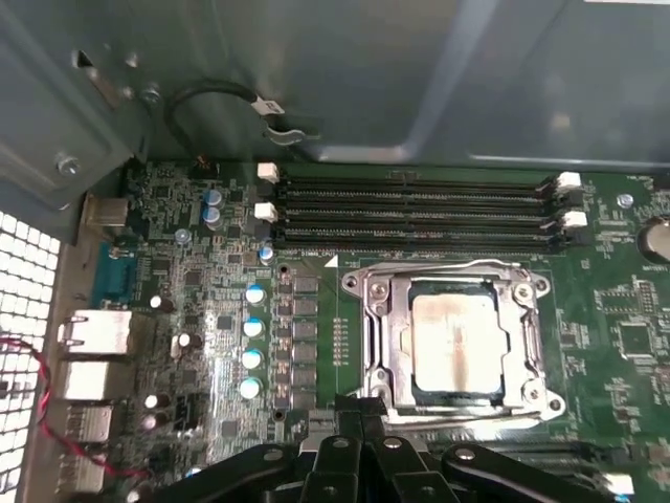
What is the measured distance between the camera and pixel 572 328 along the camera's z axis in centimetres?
20.3

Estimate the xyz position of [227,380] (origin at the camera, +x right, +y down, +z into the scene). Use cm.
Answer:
(-4.9, 5.7, 18.9)

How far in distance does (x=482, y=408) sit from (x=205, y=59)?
186mm

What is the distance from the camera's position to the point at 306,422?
0.611 ft

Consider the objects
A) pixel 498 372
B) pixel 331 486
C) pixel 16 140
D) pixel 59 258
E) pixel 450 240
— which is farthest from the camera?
pixel 450 240

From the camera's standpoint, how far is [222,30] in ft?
0.456

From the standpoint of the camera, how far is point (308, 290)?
194mm

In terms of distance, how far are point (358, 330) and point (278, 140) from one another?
0.325ft

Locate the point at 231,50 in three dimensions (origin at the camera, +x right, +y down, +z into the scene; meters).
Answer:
(-0.037, -0.074, 0.148)

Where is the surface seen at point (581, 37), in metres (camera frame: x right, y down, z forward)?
(0.082, -0.073, 0.137)

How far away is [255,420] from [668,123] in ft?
0.751

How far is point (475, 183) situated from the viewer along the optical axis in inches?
8.56

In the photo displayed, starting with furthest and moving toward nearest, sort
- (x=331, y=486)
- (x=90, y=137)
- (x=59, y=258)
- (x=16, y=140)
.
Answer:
(x=59, y=258)
(x=90, y=137)
(x=16, y=140)
(x=331, y=486)

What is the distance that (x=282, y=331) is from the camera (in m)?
0.195

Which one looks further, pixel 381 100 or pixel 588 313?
pixel 588 313

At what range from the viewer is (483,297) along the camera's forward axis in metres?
0.196

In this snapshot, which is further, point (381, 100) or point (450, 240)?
point (450, 240)

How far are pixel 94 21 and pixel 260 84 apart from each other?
0.059 metres

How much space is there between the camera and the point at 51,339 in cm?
15.7

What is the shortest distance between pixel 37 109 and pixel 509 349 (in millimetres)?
202

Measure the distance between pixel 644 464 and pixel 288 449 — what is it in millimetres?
179

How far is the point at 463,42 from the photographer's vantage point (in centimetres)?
14.1

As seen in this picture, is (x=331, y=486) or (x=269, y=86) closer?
(x=331, y=486)
